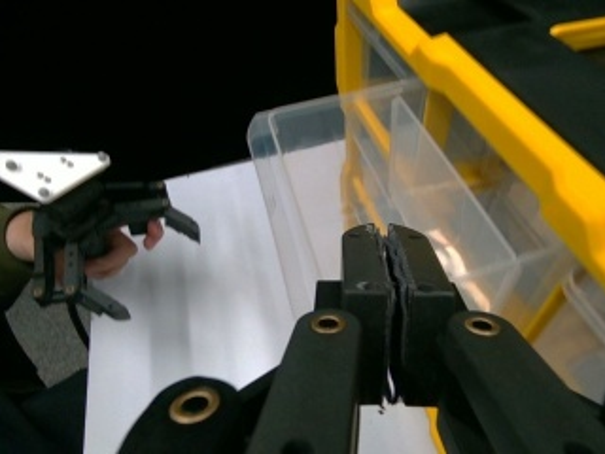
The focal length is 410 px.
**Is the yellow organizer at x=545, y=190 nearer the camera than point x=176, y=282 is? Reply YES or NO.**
YES.

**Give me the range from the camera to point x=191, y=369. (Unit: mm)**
436 mm from the camera.

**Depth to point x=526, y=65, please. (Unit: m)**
Approximately 0.174 m.

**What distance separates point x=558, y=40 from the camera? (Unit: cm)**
It's about 18.7 cm away.

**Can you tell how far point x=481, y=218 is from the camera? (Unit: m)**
I'd estimate 0.158 m.

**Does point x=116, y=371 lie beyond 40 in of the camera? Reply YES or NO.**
NO.

